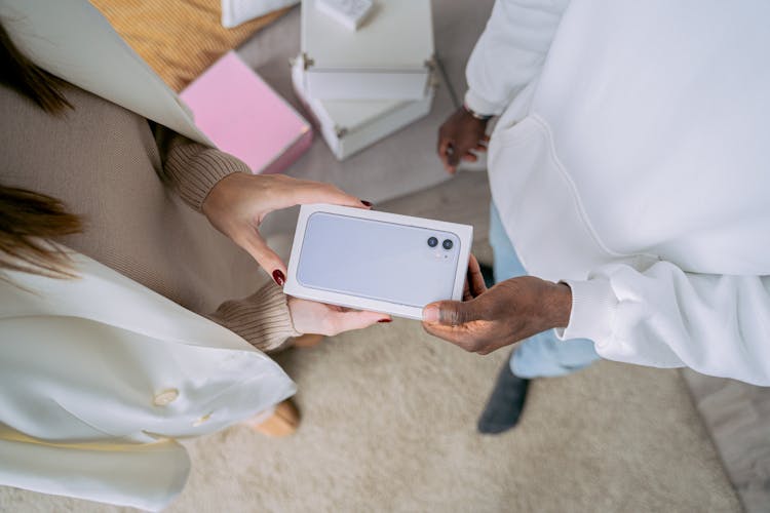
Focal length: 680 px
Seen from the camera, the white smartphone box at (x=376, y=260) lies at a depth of 668 millimeters.
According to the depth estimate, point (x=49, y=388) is 571 millimeters from the camera.
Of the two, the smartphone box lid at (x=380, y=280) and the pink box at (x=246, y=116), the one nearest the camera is the smartphone box lid.
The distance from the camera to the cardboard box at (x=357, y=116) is 955 millimeters.
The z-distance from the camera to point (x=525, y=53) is 742 millimeters.
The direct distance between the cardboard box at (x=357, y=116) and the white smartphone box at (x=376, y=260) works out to 351 millimeters.
